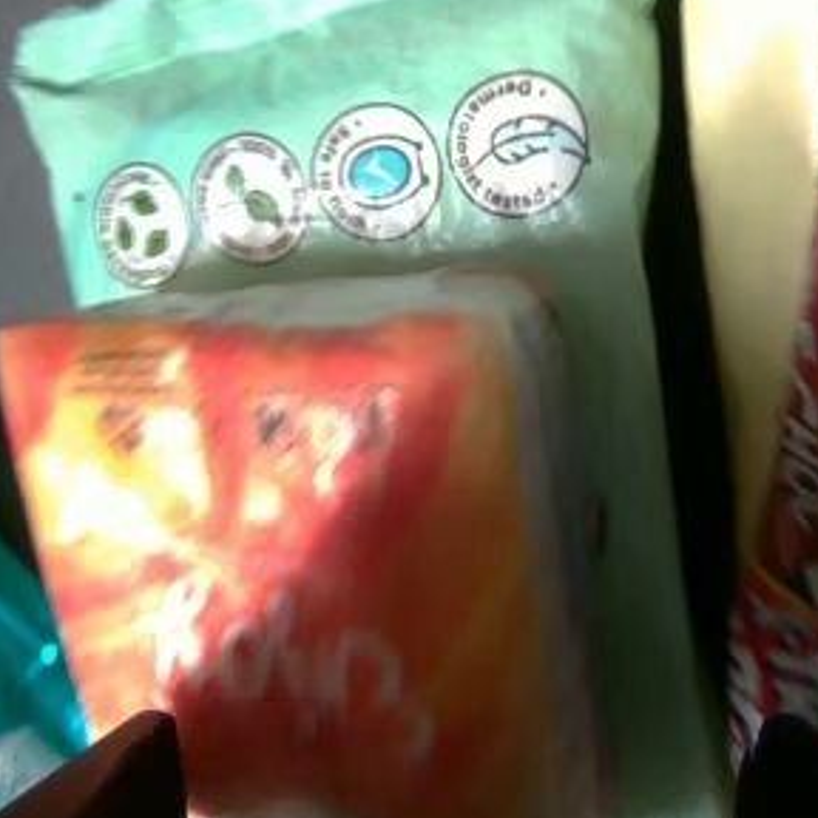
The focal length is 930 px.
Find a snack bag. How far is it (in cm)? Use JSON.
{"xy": [288, 441], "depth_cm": 8.1}
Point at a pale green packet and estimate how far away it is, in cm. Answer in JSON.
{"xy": [350, 103], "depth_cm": 9.9}
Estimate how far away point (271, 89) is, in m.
0.103
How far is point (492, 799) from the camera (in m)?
0.084
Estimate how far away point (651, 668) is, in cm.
10.4
